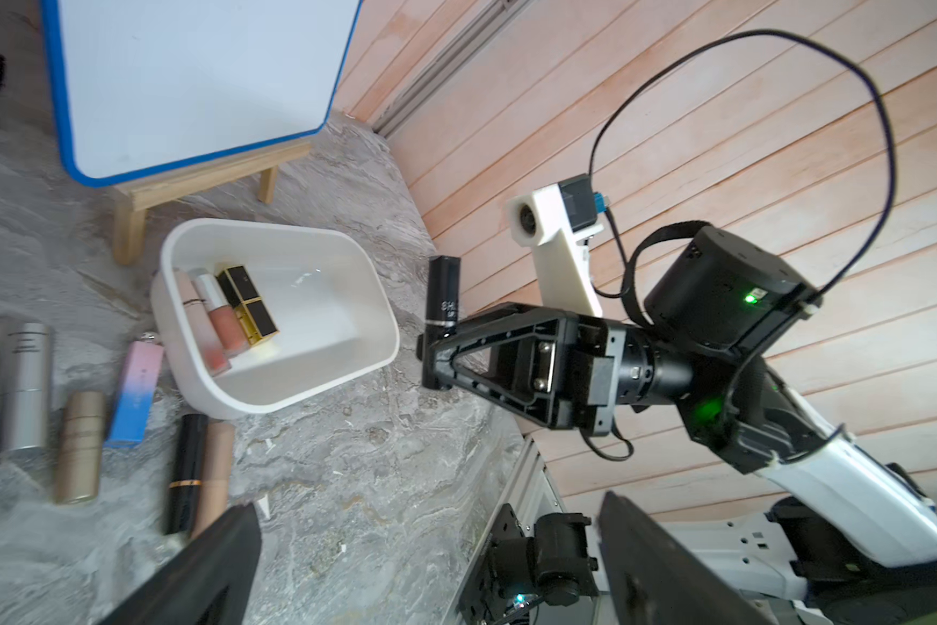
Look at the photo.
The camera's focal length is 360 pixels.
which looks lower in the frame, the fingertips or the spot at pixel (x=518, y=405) The fingertips.
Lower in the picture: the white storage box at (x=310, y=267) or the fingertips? The fingertips.
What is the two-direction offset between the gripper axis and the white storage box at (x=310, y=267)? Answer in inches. Left by 5.7 in, down by 2.7 in.
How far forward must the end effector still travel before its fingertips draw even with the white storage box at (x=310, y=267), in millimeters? 357 mm.
